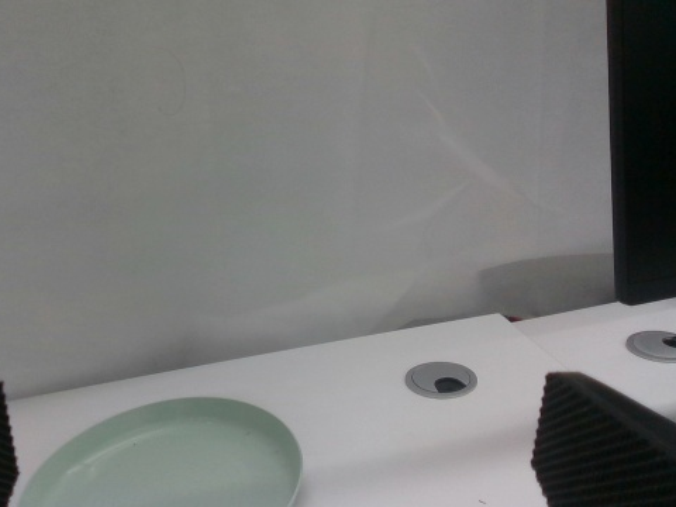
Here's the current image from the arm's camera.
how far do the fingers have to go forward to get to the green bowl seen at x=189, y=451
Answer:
Around 11.5 in to go.
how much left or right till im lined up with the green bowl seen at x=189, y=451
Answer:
Roughly 2.1 in left for the green bowl seen at x=189, y=451.
